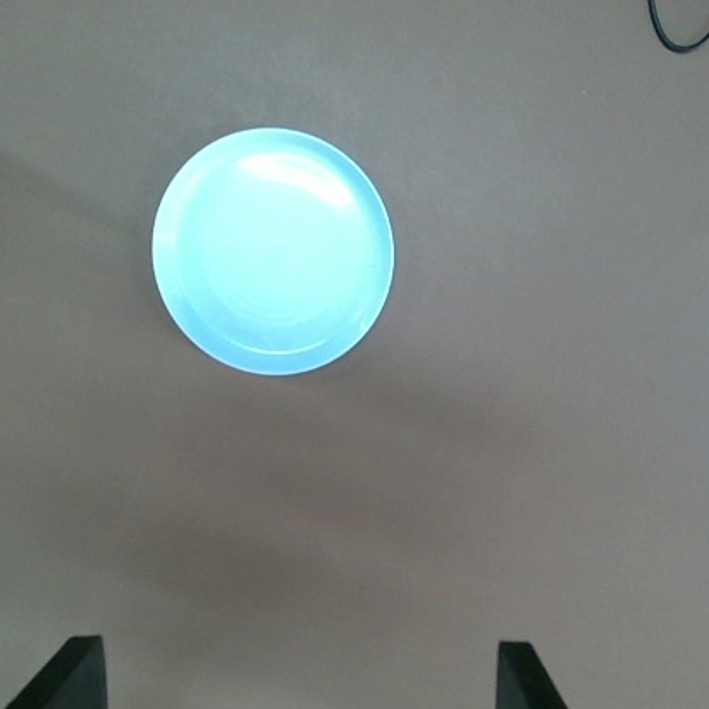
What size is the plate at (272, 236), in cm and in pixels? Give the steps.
Real size ≈ 18.5 cm
Opposite edges: (272, 129), (272, 374)
Size in the image = 374 − 129 = 245 px
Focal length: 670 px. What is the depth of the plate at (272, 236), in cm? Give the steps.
Depth = focal length × real size ÷ size in the image = 670 × 18.5 ÷ 245 = 50.6 cm
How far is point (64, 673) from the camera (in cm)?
13.0
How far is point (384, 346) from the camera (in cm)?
54.9
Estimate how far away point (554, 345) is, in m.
0.552
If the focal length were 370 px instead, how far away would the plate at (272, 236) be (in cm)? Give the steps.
Depth = focal length × real size ÷ size in the image = 370 × 18.5 ÷ 245 = 27.9 cm
